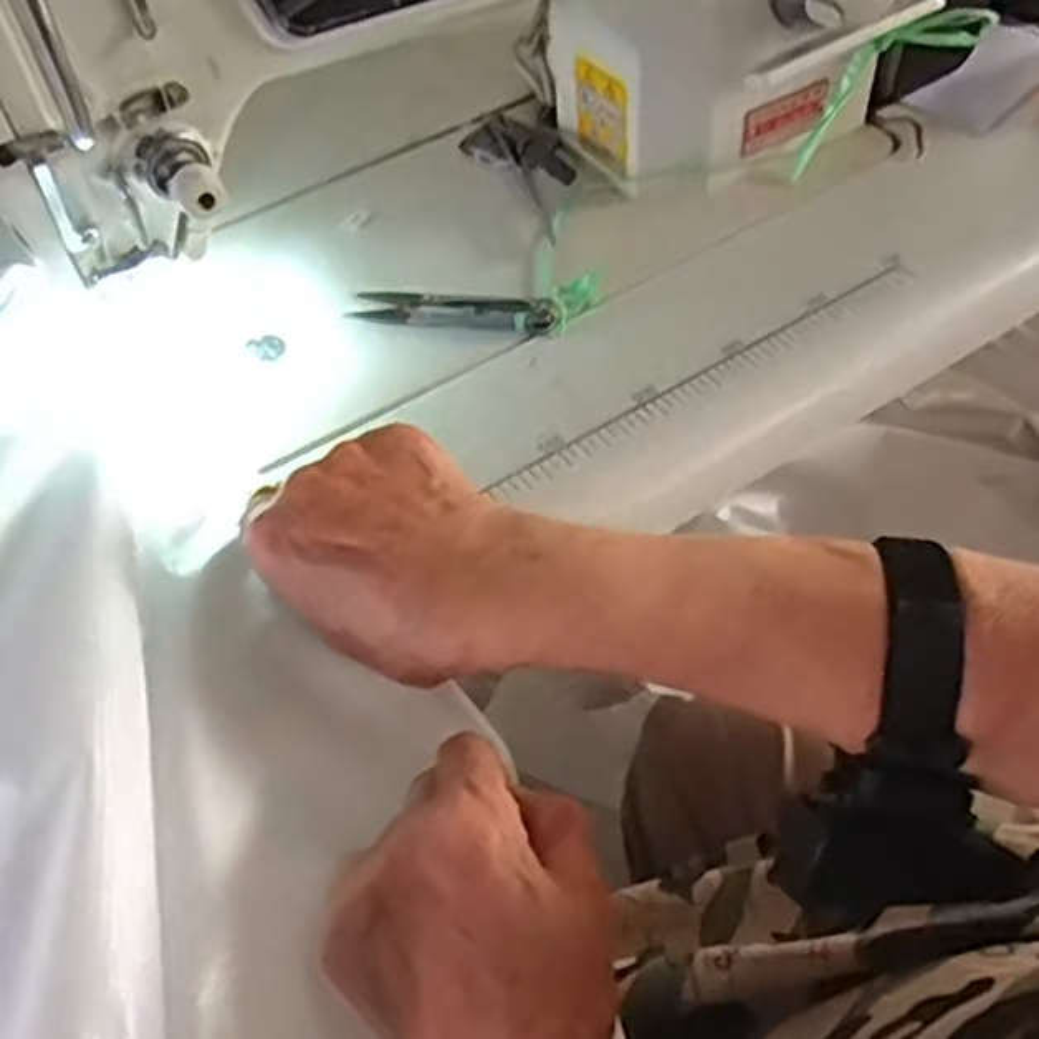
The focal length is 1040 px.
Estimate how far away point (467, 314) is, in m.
0.485
